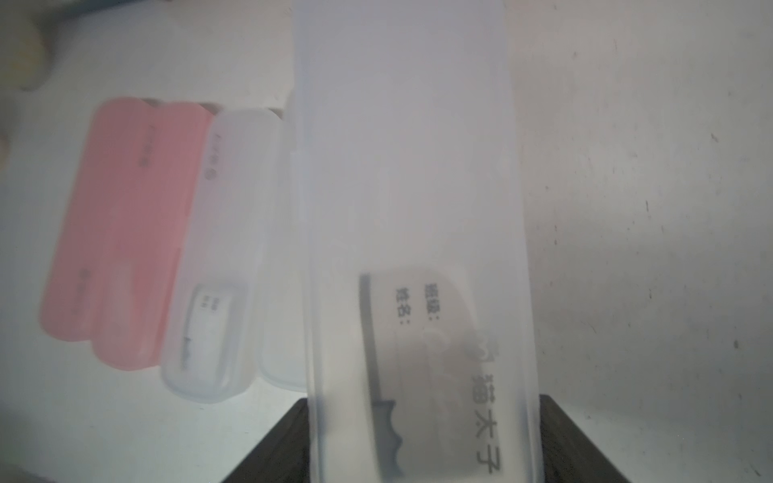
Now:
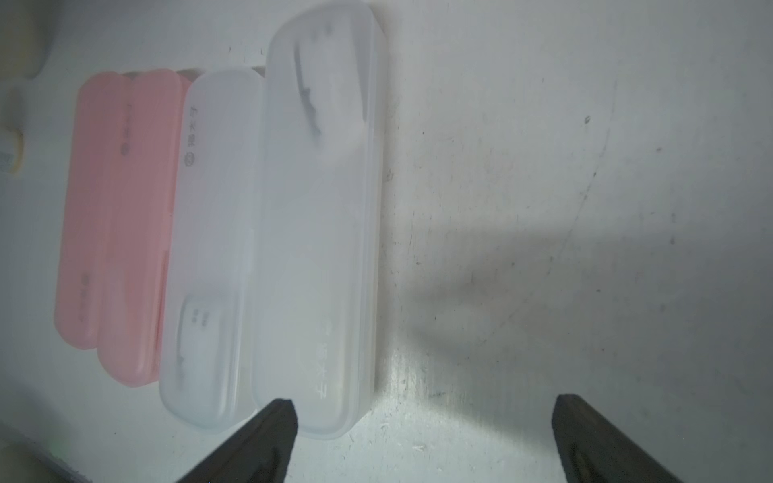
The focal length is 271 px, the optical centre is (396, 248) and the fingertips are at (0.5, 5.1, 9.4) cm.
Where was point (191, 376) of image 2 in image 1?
[196, 354]
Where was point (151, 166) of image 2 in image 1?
[170, 178]
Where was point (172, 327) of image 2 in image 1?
[180, 313]
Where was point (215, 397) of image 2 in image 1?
[219, 371]
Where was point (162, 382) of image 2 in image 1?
[166, 361]
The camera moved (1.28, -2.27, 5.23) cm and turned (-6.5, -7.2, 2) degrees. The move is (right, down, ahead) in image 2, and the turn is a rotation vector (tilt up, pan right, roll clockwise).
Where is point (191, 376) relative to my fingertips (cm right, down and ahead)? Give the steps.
In image 1: (196, 354)
Lens distortion: small
Corrected for the turn = (196, 354) rotated by (6.5, 7.2, -2) degrees = (253, 319)
Parallax in x = 253 - 191 = 62 px
Pixels from centre = 253 - 396 = -143 px
Depth = (focal length * move right - pixels from centre * move ahead) / parallax = (271 * 1.28 - (-143) * 5.23) / 62 = (346.88 - (-747.89)) / 62 = 1094.77 / 62 = 17.7 cm
Right of the camera ≈ -13.6 cm
Down from the camera ≈ 7.8 cm
From the fingertips = (right, down, depth) - fingertips = (-13.6, 7.8, 17.7) - (0.5, 5.1, 9.4) = (-14.1, 2.7, 8.3) cm
Between the fingers? no
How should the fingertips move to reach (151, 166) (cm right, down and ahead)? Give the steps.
In image 1: (170, 178)
Lens distortion: small
Corrected for the turn = (170, 178) rotated by (6.5, 7.2, -2) degrees = (214, 159)
Parallax in x = 214 - 151 = 63 px
Pixels from centre = 214 - 396 = -182 px
Depth = (focal length * move right - pixels from centre * move ahead) / parallax = (271 * 1.28 - (-182) * 5.23) / 63 = (346.88 - (-951.86)) / 63 = 1298.74 / 63 = 20.6 cm
Right of the camera ≈ -18.8 cm
Down from the camera ≈ -5.8 cm
From the fingertips = (right, down, depth) - fingertips = (-18.8, -5.8, 20.6) - (0.5, 5.1, 9.4) = (-19.3, -10.9, 11.2) cm
Between the fingers? no
